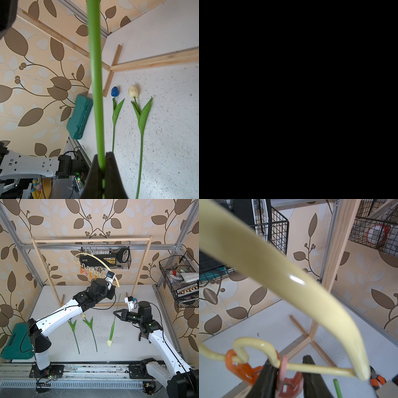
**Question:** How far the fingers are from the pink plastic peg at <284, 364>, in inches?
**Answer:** Around 0.8 inches.

